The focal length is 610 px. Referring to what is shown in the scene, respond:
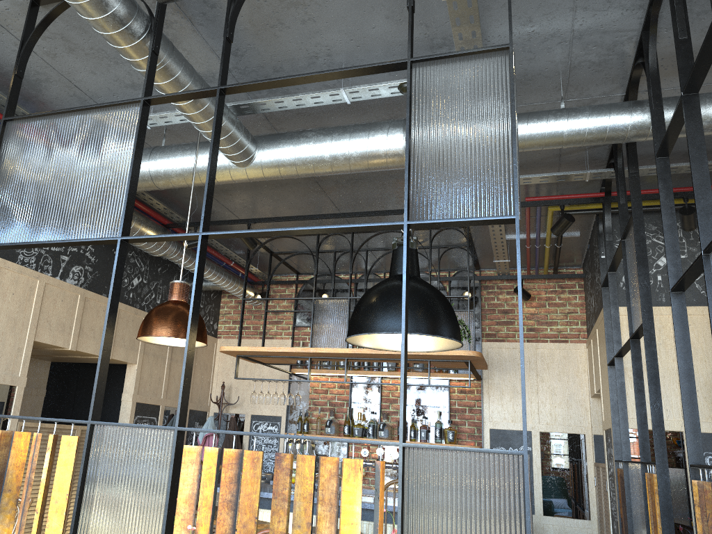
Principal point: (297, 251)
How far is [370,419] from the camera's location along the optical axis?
663 cm

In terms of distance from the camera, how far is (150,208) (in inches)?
208

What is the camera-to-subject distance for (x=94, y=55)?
10.9 feet

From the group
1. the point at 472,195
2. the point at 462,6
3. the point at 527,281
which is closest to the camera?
the point at 472,195

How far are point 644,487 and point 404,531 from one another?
2244 millimetres

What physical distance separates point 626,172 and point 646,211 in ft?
3.39

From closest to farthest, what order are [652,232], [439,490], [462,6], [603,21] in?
[439,490], [462,6], [603,21], [652,232]

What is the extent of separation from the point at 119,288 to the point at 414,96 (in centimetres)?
126

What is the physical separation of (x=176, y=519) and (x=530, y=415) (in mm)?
5069

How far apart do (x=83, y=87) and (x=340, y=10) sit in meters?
1.68

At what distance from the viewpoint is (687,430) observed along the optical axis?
2.30m

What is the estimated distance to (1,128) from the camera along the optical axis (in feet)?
8.85

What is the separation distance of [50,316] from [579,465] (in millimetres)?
4999

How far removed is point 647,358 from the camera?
9.89 ft

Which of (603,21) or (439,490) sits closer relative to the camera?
(439,490)

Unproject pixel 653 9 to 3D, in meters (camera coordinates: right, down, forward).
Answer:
(1.54, -1.04, 2.65)

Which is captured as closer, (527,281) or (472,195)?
(472,195)

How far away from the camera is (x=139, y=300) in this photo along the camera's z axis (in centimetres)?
608

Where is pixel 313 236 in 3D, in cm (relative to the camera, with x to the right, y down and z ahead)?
(15, -15, 601)

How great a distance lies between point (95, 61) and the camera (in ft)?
11.1

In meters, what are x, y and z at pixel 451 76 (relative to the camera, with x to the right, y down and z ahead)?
(0.51, -0.58, 2.04)

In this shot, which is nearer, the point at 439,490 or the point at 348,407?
the point at 439,490

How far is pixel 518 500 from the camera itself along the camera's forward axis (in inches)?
63.0
